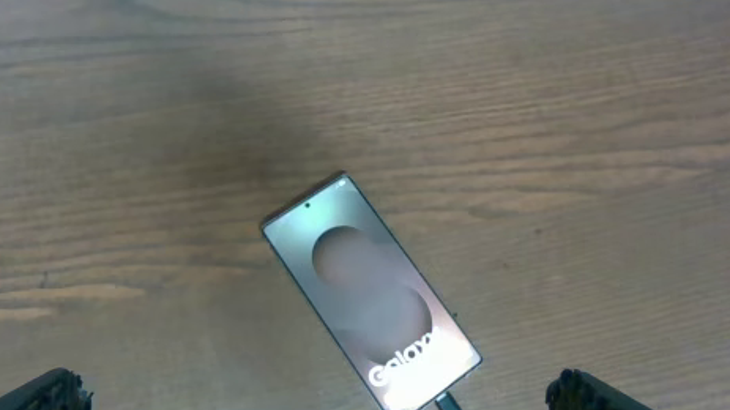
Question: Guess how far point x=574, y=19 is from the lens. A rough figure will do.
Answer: Its depth is about 47 centimeters.

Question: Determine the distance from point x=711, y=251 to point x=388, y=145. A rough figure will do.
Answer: Close to 26 centimeters.

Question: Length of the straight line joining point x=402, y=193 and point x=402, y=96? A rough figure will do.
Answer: Best guess: 8 centimeters.

